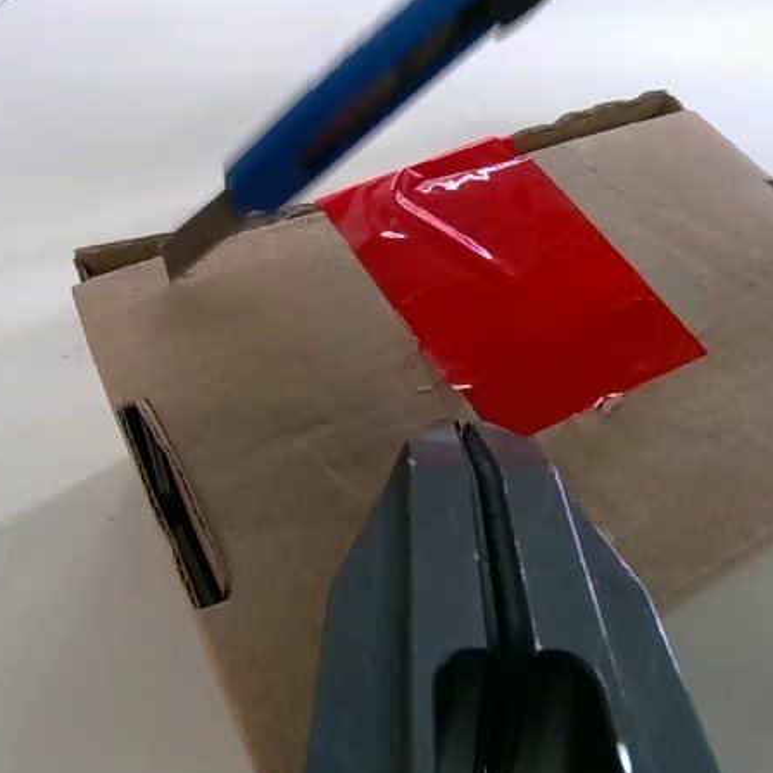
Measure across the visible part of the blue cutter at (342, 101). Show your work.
True size ≈ 1.1 cm
Endpoints: (324, 79), (367, 133)
Size in pixels = √((367 - 324)² + (133 - 79)²) = 69 px
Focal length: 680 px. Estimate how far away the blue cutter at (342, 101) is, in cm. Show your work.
Depth = focal length × true size / size in pixels = 680 × 1.1 / 69 = 10.8 cm
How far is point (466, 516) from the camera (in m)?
0.069
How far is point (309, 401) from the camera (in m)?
0.114
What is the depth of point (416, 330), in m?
0.125
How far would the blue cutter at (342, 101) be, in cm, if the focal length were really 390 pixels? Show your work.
Depth = focal length × true size / size in pixels = 390 × 1.1 / 69 = 6.2 cm
